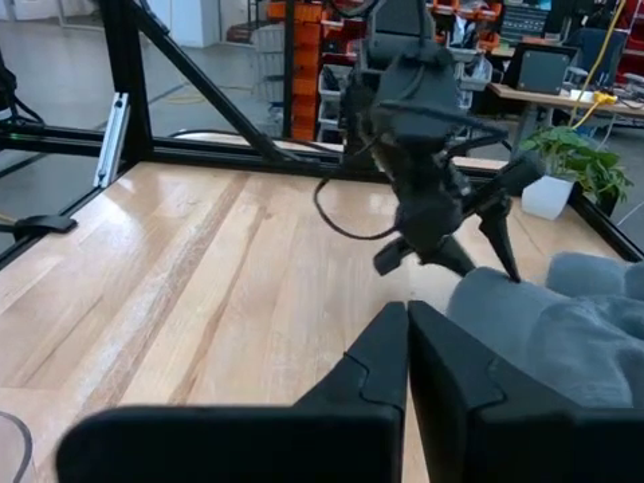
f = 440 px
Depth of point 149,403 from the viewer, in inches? roughly 13.0 in
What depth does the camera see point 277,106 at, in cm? roughly 298.4 cm
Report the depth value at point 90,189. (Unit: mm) roughly 632 mm
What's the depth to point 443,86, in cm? roughly 31.6 cm
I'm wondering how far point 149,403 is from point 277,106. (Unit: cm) roughly 285.6 cm
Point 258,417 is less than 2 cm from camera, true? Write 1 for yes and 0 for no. 0
